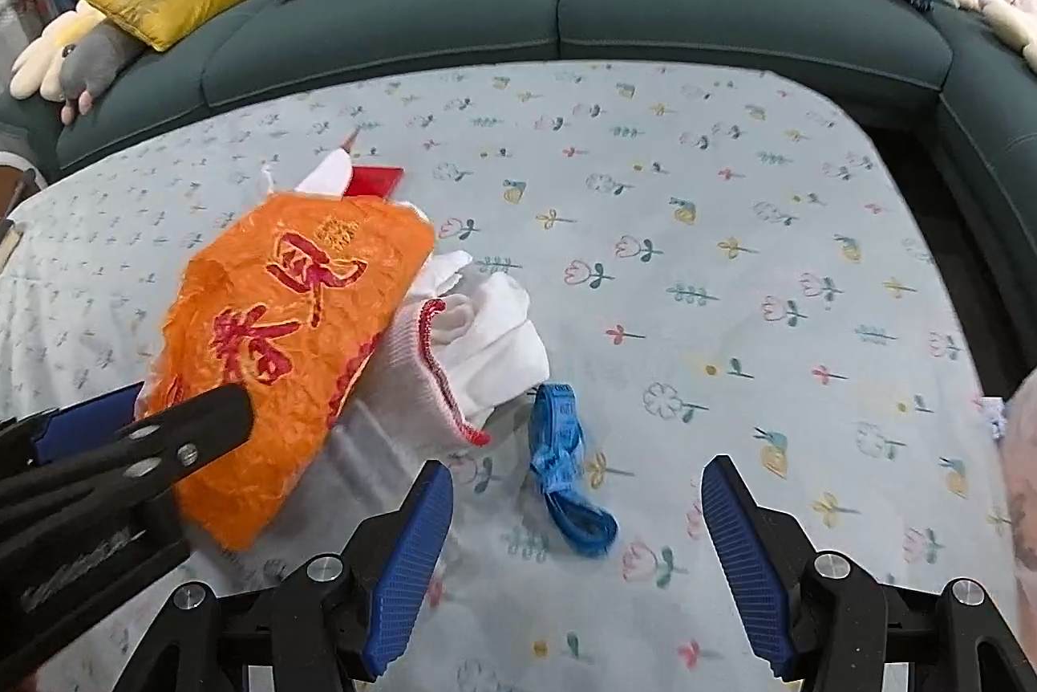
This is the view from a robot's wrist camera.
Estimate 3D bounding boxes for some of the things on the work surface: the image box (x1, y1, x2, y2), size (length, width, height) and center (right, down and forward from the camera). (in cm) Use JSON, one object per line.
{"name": "blue ribbon", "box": [529, 384, 618, 557], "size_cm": [6.4, 2.2, 1.6], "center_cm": [1.7, 4.7, 18.1]}

